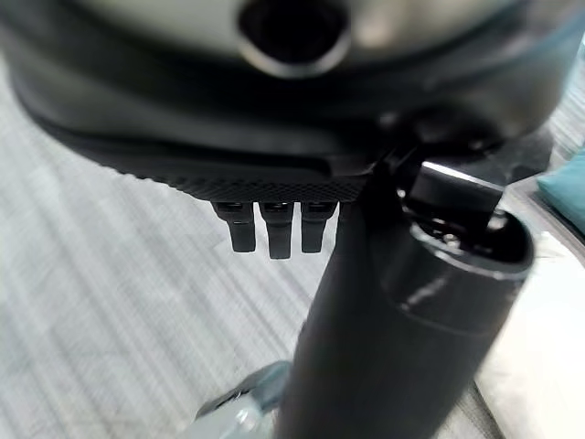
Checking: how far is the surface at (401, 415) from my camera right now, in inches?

The surface at (401, 415) sits about 3.1 in away.

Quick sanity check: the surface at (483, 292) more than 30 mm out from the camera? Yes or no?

yes

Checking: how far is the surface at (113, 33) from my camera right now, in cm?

That's 4.6 cm.

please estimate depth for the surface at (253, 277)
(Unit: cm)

It's roughly 58.0 cm from the lens.

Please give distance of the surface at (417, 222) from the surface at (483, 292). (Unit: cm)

2.0 cm

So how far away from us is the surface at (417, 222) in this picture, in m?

Its depth is about 0.066 m.

